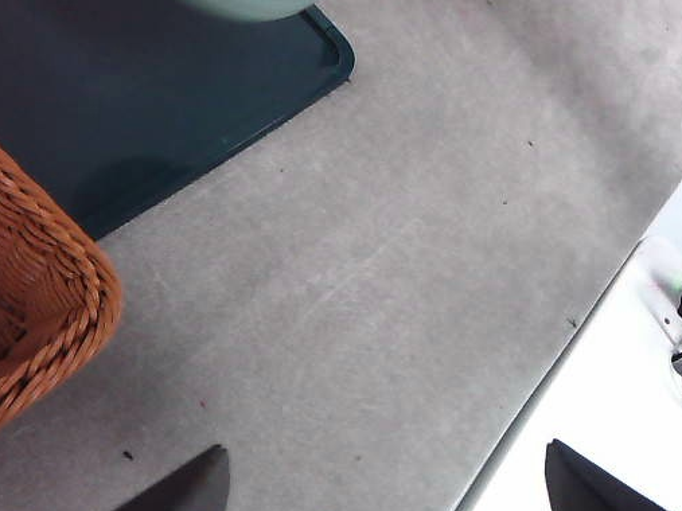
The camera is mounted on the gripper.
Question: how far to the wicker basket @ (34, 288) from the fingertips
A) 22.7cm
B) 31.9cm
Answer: A

